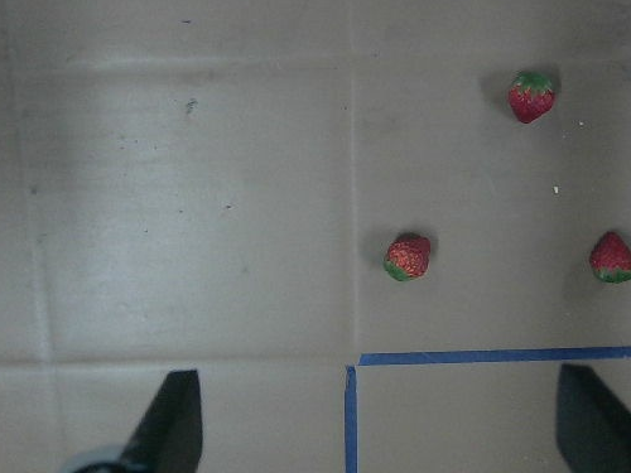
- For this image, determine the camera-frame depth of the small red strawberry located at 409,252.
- Roughly 41.4 cm from the viewpoint.
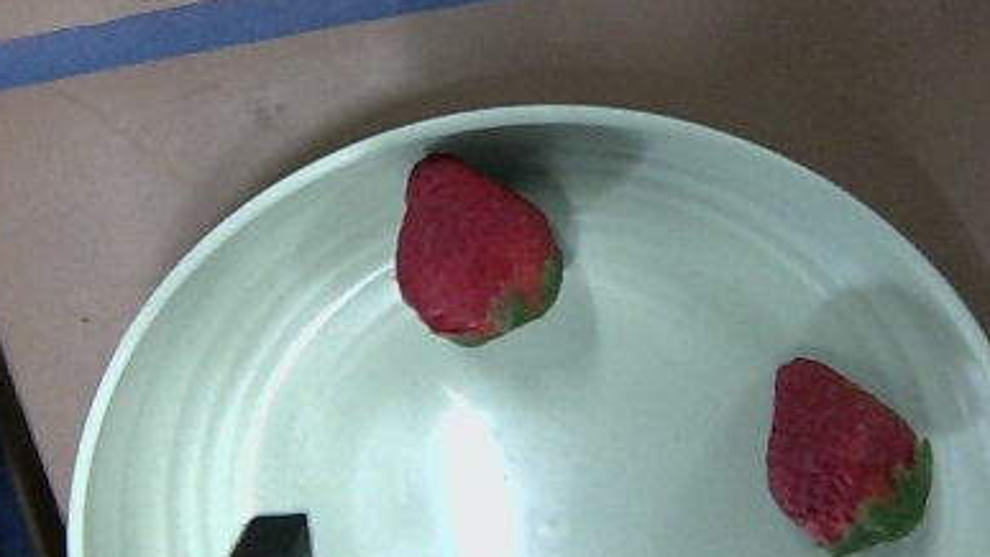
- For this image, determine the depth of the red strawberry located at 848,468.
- Roughly 23.1 cm from the viewpoint.
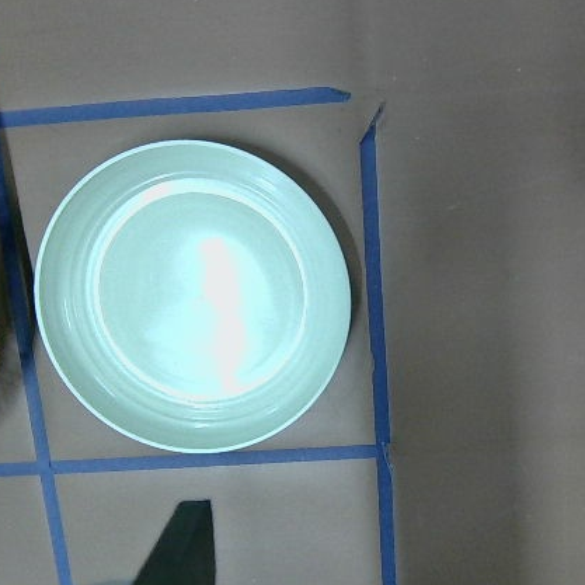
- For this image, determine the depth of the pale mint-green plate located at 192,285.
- Roughly 42.2 cm from the viewpoint.
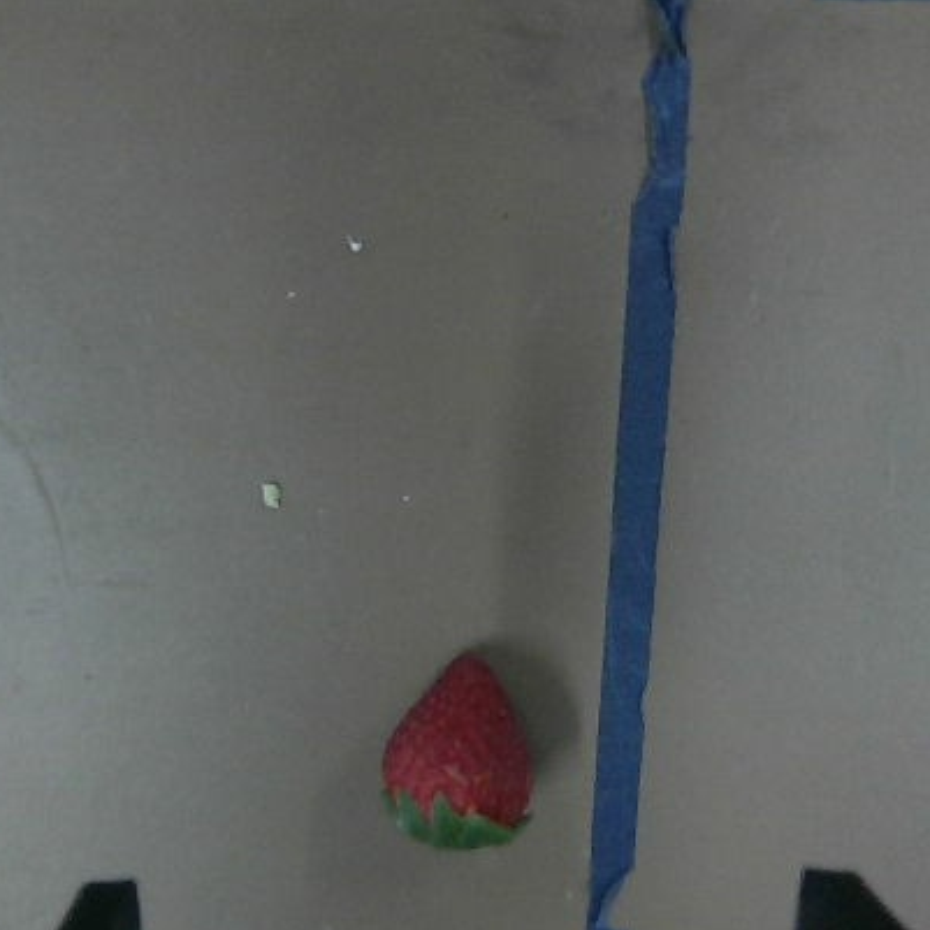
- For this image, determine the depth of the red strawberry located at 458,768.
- Roughly 20.4 cm from the viewpoint.
